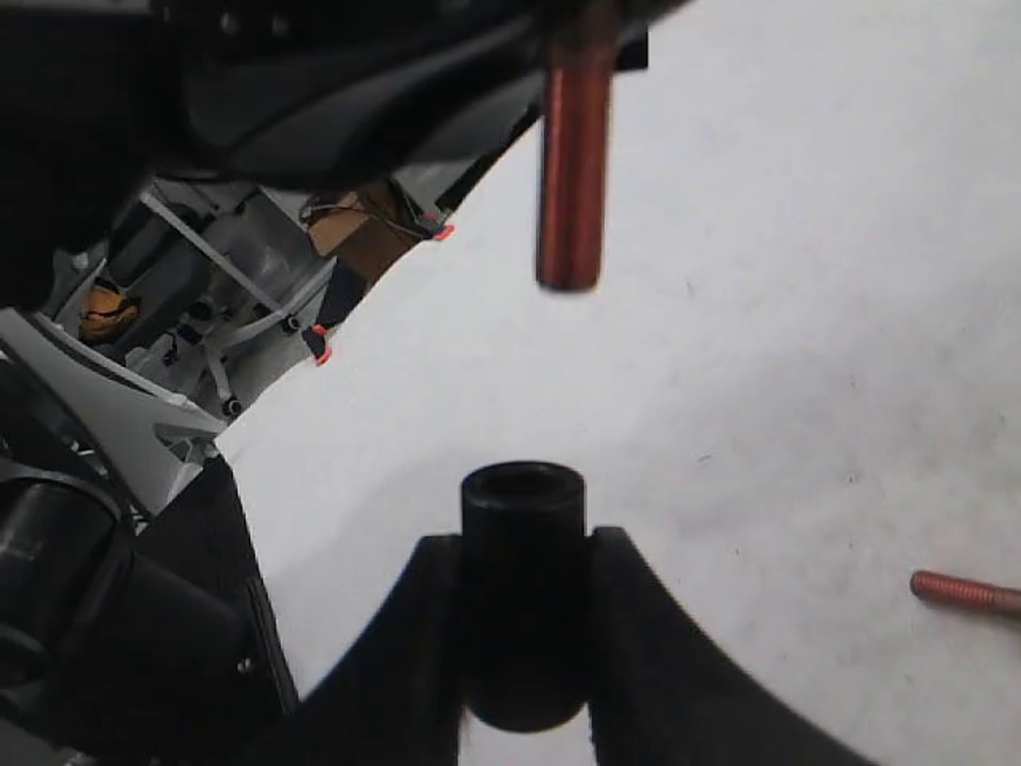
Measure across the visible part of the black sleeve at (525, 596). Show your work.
Real size ≈ 3.6 cm
Endpoints: (519, 461), (532, 730)
Apparent size = √((532 - 519)² + (730 - 461)²) = 269 px
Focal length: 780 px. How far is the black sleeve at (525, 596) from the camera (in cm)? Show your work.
Distance from the camera = focal length × real size / apparent size = 780 × 3.6 / 269 = 10.4 cm
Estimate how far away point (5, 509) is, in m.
0.41
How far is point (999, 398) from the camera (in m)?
0.29
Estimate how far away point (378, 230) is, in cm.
222.5
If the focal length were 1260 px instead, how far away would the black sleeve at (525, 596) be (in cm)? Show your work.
Distance from the camera = focal length × real size / apparent size = 1260 × 3.6 / 269 = 16.9 cm
